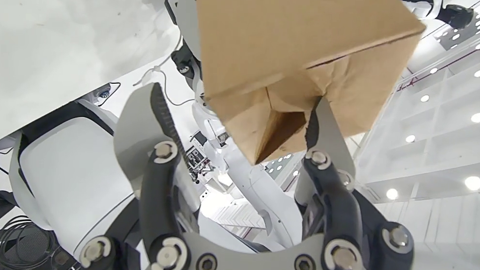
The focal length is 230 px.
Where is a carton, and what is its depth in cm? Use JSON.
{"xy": [302, 35], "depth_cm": 10.5}
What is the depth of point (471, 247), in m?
3.89
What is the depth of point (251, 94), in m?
0.11
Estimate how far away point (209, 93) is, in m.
0.10
